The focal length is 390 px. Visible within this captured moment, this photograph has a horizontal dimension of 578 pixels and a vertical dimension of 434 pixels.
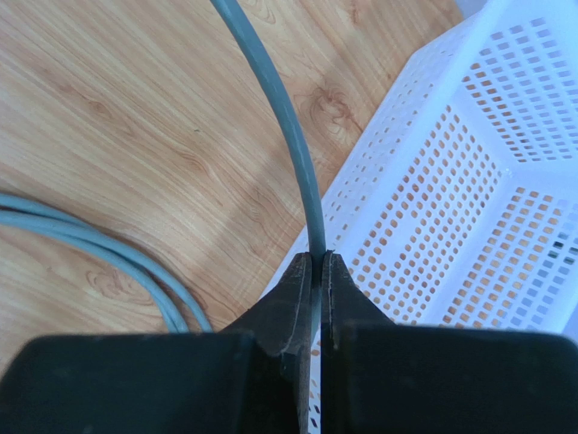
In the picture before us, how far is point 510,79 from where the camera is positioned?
0.297 meters

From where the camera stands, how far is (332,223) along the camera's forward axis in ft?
0.891

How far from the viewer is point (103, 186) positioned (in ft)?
0.789

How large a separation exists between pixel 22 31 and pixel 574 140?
1.308ft

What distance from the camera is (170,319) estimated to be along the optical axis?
275mm

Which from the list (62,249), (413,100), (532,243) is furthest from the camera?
(532,243)

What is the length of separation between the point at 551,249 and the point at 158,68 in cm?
36.4

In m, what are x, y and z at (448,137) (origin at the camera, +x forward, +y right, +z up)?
(0.354, 0.150, 0.075)

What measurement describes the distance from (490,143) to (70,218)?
365 millimetres

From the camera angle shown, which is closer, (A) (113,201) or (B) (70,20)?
(B) (70,20)

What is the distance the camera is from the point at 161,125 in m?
0.247

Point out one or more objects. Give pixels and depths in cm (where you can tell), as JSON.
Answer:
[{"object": "white basket", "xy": [495, 181], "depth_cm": 39.8}, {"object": "grey cable", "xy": [283, 117]}]

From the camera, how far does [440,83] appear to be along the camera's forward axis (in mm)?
225

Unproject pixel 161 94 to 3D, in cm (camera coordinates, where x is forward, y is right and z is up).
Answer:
(24.3, -7.8, 7.5)

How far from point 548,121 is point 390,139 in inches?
6.40

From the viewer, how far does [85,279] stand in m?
0.247

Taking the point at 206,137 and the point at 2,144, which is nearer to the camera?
the point at 2,144

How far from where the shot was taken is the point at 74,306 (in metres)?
0.248
